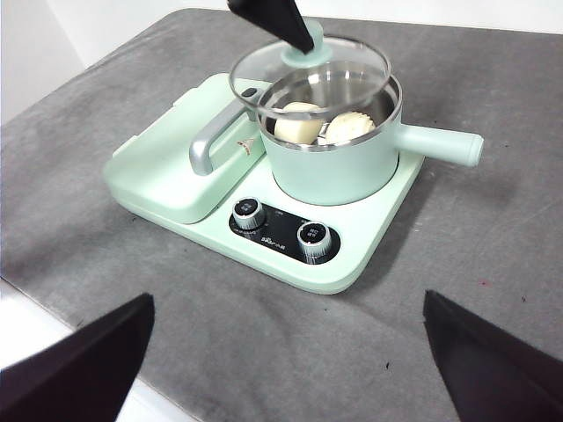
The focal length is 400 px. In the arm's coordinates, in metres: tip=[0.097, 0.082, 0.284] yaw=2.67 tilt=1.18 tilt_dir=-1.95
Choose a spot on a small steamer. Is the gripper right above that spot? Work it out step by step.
Small steamer: at (334, 162)
Going straight down, the gripper lands: below the picture
Gap right in the picture ≈ 0.015 m
Gap up in the picture ≈ 0.247 m
Picture right, in the arm's axes = (cos(yaw), sin(yaw)) = (cos(2.67), sin(2.67)) = (-0.891, 0.454)
Picture up, in the arm's axes = (-sin(yaw), cos(yaw)) = (-0.454, -0.891)
Move = gap right × picture right + gap up × picture up = 0.015 × (-0.891, 0.454) + 0.247 × (-0.454, -0.891) = (-0.126, -0.213) m
Target = tip + move = (0.097, 0.082) + (-0.126, -0.213) = (-0.029, -0.131) m
Length of the move = √((-0.126)² + (-0.213)²) = 0.247 m
Lined up (within 0.02 m)? 0.247 ≥ 0.02, so no
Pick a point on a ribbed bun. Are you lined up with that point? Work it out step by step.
Ribbed bun: at (351, 127)
Going straight down, the gripper lands: below the picture
Gap right in the picture ≈ 0.037 m
Gap up in the picture ≈ 0.291 m
Picture right, in the arm's axes = (cos(yaw), sin(yaw)) = (cos(2.67), sin(2.67)) = (-0.891, 0.454)
Picture up, in the arm's axes = (-sin(yaw), cos(yaw)) = (-0.454, -0.891)
Move = gap right × picture right + gap up × picture up = 0.037 × (-0.891, 0.454) + 0.291 × (-0.454, -0.891) = (-0.165, -0.242) m
Target = tip + move = (0.097, 0.082) + (-0.165, -0.242) = (-0.068, -0.160) m
Length of the move = √((-0.165)² + (-0.242)²) = 0.293 m
Lined up (within 0.02 m)? 0.293 ≥ 0.02, so no
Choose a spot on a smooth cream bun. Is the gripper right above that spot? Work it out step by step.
Smooth cream bun: at (298, 123)
Going straight down, the gripper lands: below the picture
Gap right in the picture ≈ -0.019 m
Gap up in the picture ≈ 0.312 m
Picture right, in the arm's axes = (cos(yaw), sin(yaw)) = (cos(2.67), sin(2.67)) = (-0.891, 0.454)
Picture up, in the arm's axes = (-sin(yaw), cos(yaw)) = (-0.454, -0.891)
Move = gap right × picture right + gap up × picture up = -0.019 × (-0.891, 0.454) + 0.312 × (-0.454, -0.891) = (-0.125, -0.287) m
Target = tip + move = (0.097, 0.082) + (-0.125, -0.287) = (-0.028, -0.205) m
Length of the move = √((-0.125)² + (-0.287)²) = 0.313 m
Lined up (within 0.02 m)? 0.313 ≥ 0.02, so no
